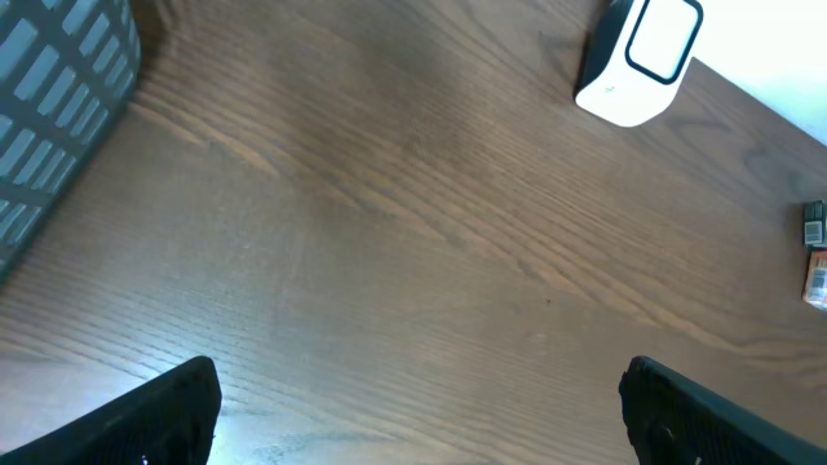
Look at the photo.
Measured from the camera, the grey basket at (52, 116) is 0.215 metres away.
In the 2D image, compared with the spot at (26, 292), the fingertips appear lower.
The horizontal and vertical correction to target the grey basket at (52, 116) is 0.188 metres to the left and 0.032 metres up.
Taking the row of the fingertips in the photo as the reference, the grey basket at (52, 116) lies above it.
